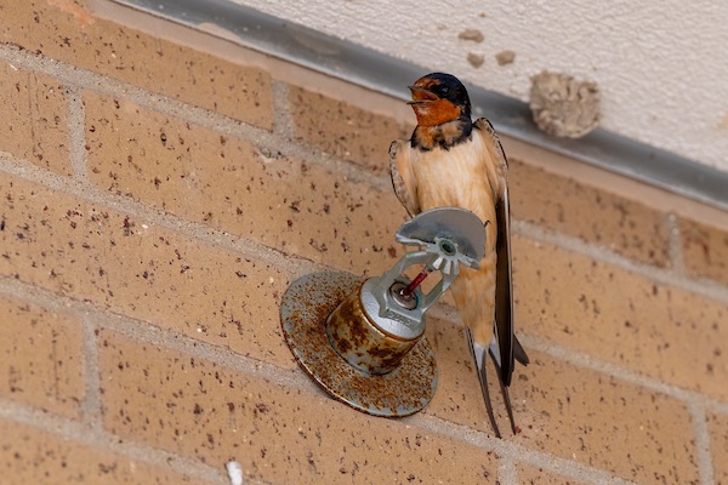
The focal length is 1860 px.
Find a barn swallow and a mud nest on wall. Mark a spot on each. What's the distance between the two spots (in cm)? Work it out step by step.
Barn swallow: pixel (477, 189), depth ≈ 88.7 cm
Mud nest on wall: pixel (564, 104), depth ≈ 89.8 cm
Offset across the image ≈ 5.9 cm
Depth offset = 89.8 - 88.7 = 1.1 cm
Distance = sqrt(offset across the image^2 + depth offset^2) = sqrt(5.9^2 + 1.1^2) = 6.0 cm
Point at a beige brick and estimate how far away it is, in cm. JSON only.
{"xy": [240, 188], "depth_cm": 83.4}
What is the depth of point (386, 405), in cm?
79.9
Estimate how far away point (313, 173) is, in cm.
86.0
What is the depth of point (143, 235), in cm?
79.2
